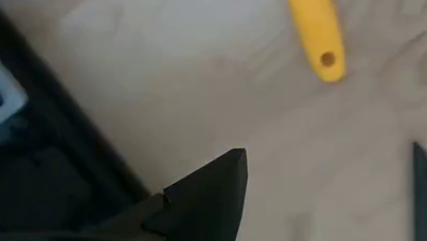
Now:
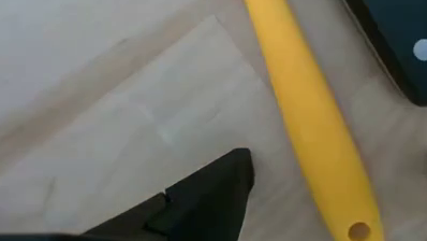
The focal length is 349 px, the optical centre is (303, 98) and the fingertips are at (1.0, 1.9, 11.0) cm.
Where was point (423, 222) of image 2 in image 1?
[376, 61]
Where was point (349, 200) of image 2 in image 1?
[325, 33]
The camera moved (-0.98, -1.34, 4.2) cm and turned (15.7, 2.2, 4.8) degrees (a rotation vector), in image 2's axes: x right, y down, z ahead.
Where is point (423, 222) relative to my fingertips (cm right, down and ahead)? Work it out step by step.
Match in image 1: (376, 61)
Lens distortion: small
With the camera's turn undone = (376, 61) rotated by (-15.7, -2.2, -4.8) degrees = (363, 152)
Disparity in y = 152 - 222 = -70 px
Pixels from centre = 152 - 98 = 54 px
Depth = (focal length · move down - pixels from centre · move ahead) / disparity = (349 · (-1.34) - 54 · 4.2) / (-70) = (-467.66 - 226.8) / (-70) = -694.46 / (-70) = 9.9 cm
Right of the camera = (x - centre x) · depth / focal length = (423 - 303) · 9.9 / 349 = 3.4 cm
Down from the camera = (y - centre y) · depth / focal length = (222 - 98) · 9.9 / 349 = 3.5 cm
Offset = (right, down, depth) - fingertips = (3.4, 3.5, 9.9) - (1.0, 1.9, 11.0) = (2.4, 1.6, -1.1) cm
Would the fingertips close on that exact spot? maybe
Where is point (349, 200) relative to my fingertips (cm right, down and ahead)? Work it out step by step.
Match in image 1: (325, 33)
Lens distortion: small
With the camera's turn undone = (325, 33) rotated by (-15.7, -2.2, -4.8) degrees = (310, 128)
Disparity in y = 128 - 200 = -72 px
Pixels from centre = 128 - 98 = 30 px
Depth = (focal length · move down - pixels from centre · move ahead) / disparity = (349 · (-1.34) - 30 · 4.2) / (-72) = (-467.66 - 126) / (-72) = -593.66 / (-72) = 8.2 cm
Right of the camera = (x - centre x) · depth / focal length = (349 - 303) · 8.2 / 349 = 1.1 cm
Down from the camera = (y - centre y) · depth / focal length = (200 - 98) · 8.2 / 349 = 2.4 cm
Offset = (right, down, depth) - fingertips = (1.1, 2.4, 8.2) - (1.0, 1.9, 11.0) = (0.1, 0.5, -2.8) cm
Would the fingertips close on that exact spot? maybe
